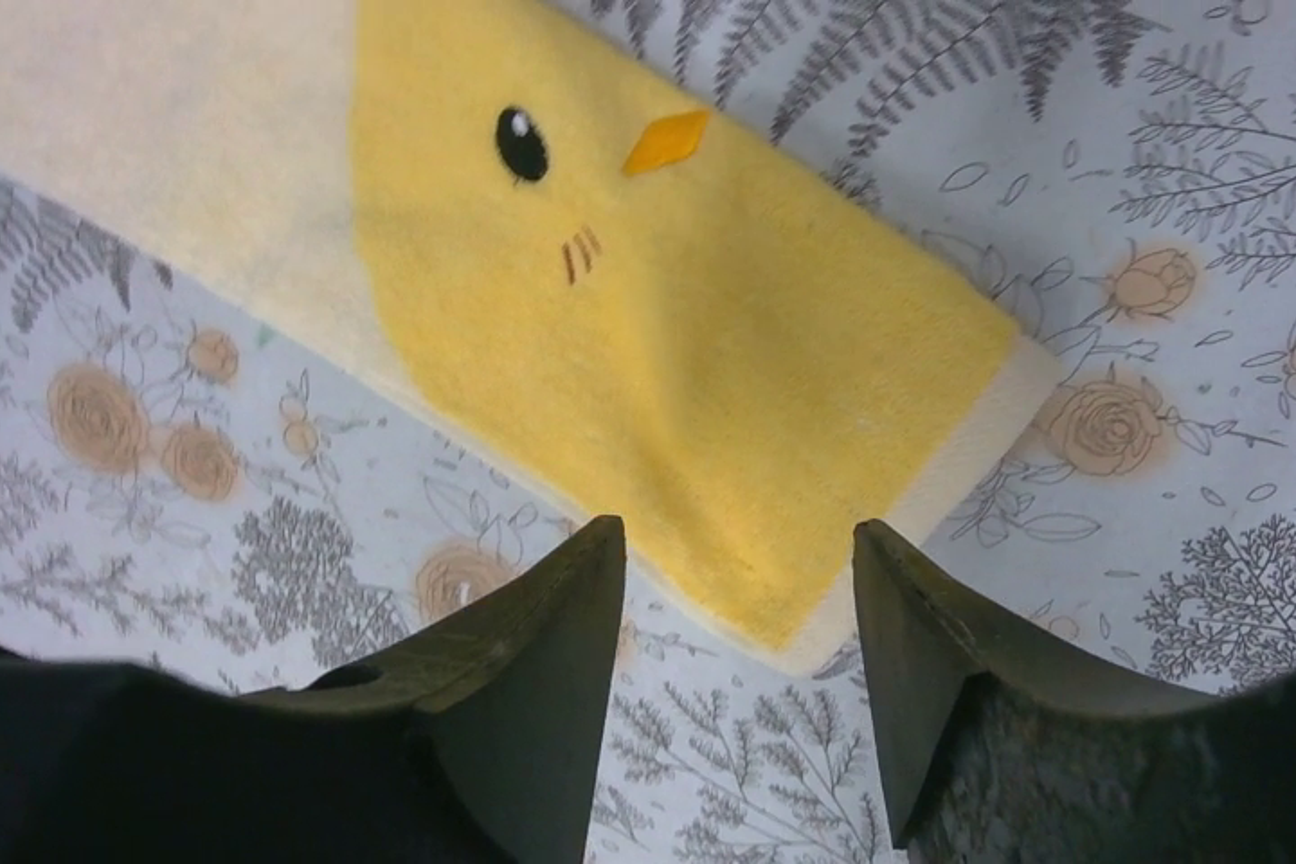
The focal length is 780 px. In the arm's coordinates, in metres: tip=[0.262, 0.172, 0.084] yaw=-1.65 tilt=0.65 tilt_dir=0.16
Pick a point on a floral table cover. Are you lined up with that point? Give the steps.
Floral table cover: at (1192, 171)
Spot straight below the gripper: (785, 439)
Offset right in the image: about 0.099 m
Offset up in the image: about 0.071 m
Image right, in the arm's axes = (cos(yaw), sin(yaw)) = (cos(-1.65), sin(-1.65)) = (-0.079, -0.997)
Image up, in the arm's axes = (-sin(yaw), cos(yaw)) = (0.997, -0.079)
Move = offset right * image right + offset up * image up = 0.099 * (-0.079, -0.997) + 0.071 * (0.997, -0.079) = (0.063, -0.104) m
Goal = tip + move = (0.262, 0.172) + (0.063, -0.104) = (0.325, 0.068) m
Length of the move = sqrt(0.063^2 + (-0.104)^2) = 0.122 m
Lined up (within 0.02 m)? 0.122 >= 0.02, so no
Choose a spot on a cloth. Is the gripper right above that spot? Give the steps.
Cloth: at (679, 337)
Spot straight below the gripper: (785, 439)
Offset right in the image: about -0.032 m
Offset up in the image: about 0.028 m
Image right, in the arm's axes = (cos(yaw), sin(yaw)) = (cos(-1.65), sin(-1.65)) = (-0.079, -0.997)
Image up, in the arm's axes = (-sin(yaw), cos(yaw)) = (0.997, -0.079)
Move = offset right * image right + offset up * image up = -0.032 * (-0.079, -0.997) + 0.028 * (0.997, -0.079) = (0.030, 0.030) m
Goal = tip + move = (0.262, 0.172) + (0.030, 0.030) = (0.292, 0.202) m
Length of the move = sqrt(0.030^2 + 0.030^2) = 0.042 m
Lined up (within 0.02 m)? 0.042 >= 0.02, so no
